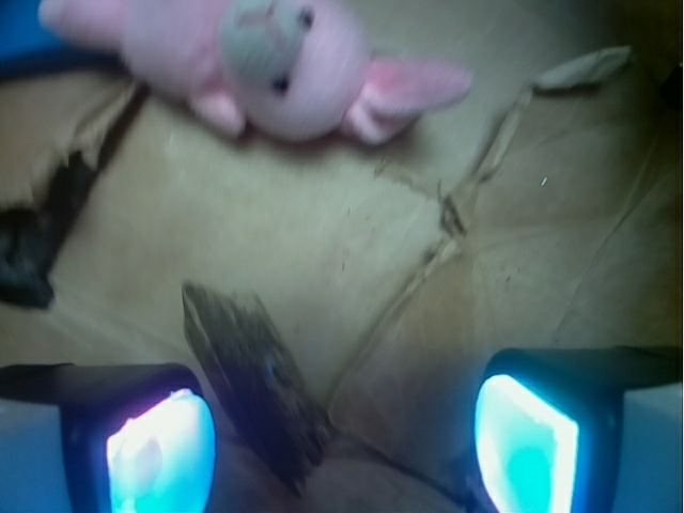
- How far does the wood chip located at (254, 387) extend at its longest?
- 7.2 cm
- How wide must the gripper open to fit around the wood chip located at (254, 387)?
- 2.7 cm
